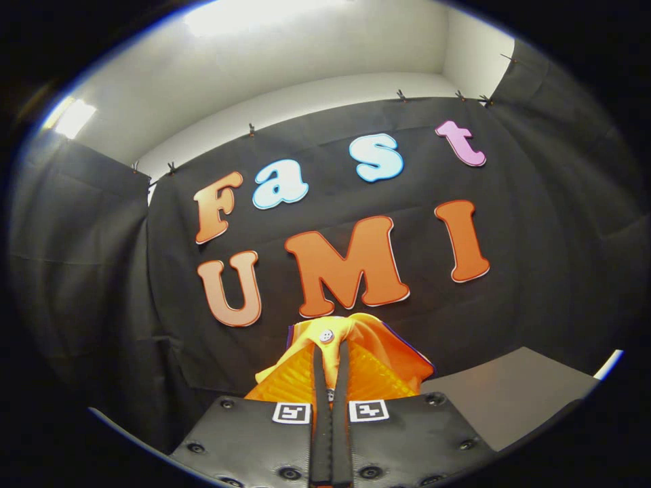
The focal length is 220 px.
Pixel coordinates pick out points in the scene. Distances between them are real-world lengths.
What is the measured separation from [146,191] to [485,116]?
219.1cm

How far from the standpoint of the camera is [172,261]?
97.7 centimetres

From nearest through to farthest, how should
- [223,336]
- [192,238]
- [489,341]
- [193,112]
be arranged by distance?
[489,341]
[223,336]
[192,238]
[193,112]

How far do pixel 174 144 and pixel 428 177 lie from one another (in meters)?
3.468

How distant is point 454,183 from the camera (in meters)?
0.778

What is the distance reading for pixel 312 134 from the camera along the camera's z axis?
1.012 metres

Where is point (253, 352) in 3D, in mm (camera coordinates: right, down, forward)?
(-320, 537, 826)

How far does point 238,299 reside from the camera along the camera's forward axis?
85.8cm

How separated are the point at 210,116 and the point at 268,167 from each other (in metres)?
2.569

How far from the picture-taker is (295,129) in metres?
1.052

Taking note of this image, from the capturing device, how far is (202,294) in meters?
0.915

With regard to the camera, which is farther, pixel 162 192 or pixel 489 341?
pixel 162 192

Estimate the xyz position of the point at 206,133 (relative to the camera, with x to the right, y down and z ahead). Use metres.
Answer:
(-1.568, -1.680, 2.274)

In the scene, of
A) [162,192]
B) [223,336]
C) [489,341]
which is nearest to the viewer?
[489,341]

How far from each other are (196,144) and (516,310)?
3.477 meters

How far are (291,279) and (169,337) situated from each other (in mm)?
780

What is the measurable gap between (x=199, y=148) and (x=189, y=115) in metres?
0.929

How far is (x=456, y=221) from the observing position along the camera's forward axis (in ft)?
2.450

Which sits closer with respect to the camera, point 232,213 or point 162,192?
point 232,213

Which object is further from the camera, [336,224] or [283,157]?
[283,157]

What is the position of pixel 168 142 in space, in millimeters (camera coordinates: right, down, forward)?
(-2509, -1889, 2514)

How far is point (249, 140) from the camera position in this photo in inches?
43.97

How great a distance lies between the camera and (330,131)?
39.08 inches
